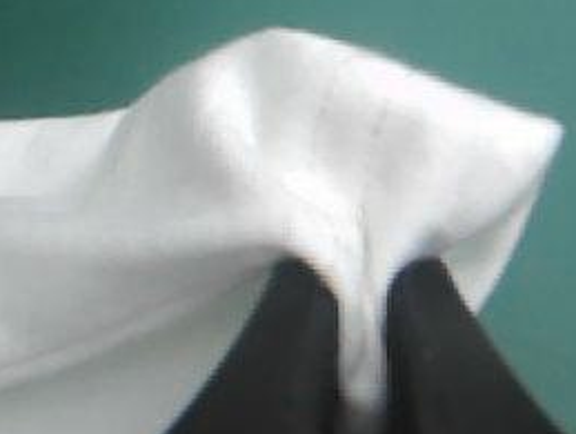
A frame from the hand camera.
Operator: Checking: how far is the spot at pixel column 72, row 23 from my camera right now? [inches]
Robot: 12.8 in, roughly.
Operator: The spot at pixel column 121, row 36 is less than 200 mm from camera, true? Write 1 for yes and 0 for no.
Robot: 0
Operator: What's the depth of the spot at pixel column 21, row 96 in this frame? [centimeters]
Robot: Somewhere near 32.1 cm.
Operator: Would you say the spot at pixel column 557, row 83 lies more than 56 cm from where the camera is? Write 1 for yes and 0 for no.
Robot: 0
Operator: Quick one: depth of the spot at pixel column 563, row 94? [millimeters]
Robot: About 309 mm from the camera.
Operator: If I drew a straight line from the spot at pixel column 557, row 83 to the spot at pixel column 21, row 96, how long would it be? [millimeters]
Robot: roughly 155 mm
